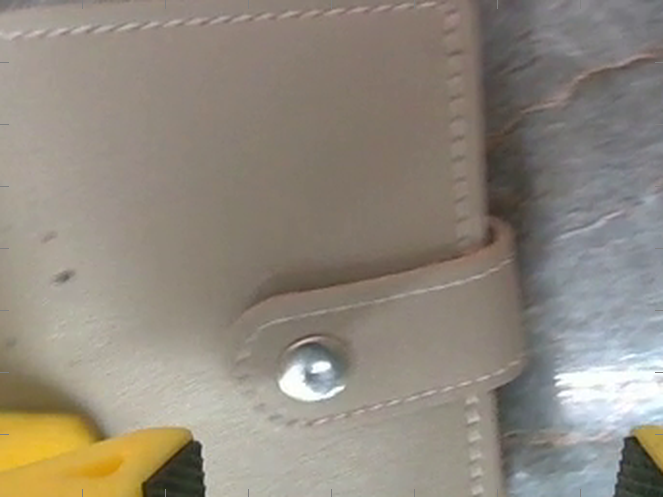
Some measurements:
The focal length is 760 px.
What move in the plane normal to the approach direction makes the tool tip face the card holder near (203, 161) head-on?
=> About 2.9 centimeters to the left and 2.7 centimeters up.
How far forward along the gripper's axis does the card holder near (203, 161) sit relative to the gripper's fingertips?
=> 2.8 centimeters ahead.
